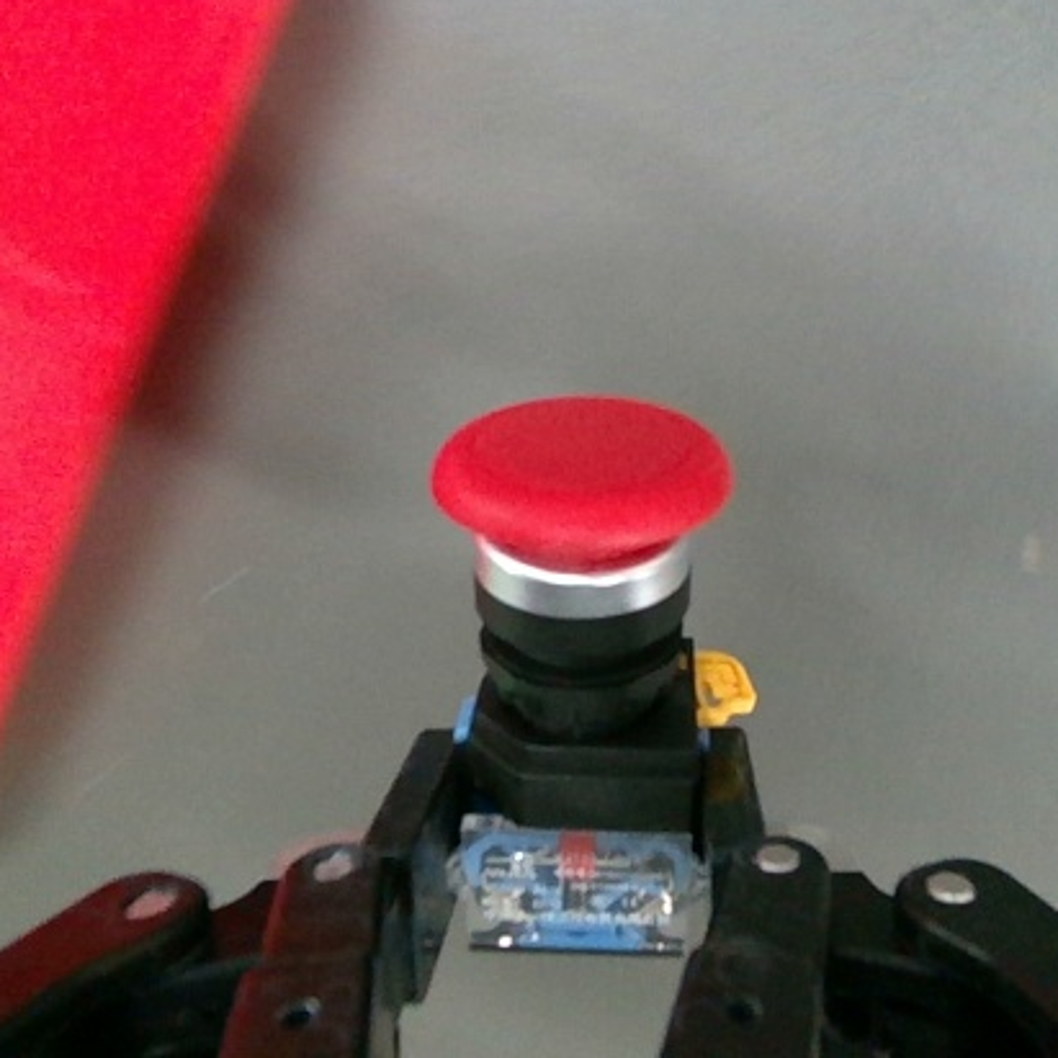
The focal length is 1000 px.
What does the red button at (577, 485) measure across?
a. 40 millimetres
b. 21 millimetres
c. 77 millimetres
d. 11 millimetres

a. 40 millimetres

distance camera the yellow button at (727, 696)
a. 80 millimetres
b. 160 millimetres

b. 160 millimetres

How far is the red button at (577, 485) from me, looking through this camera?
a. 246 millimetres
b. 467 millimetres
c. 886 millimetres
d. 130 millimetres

d. 130 millimetres

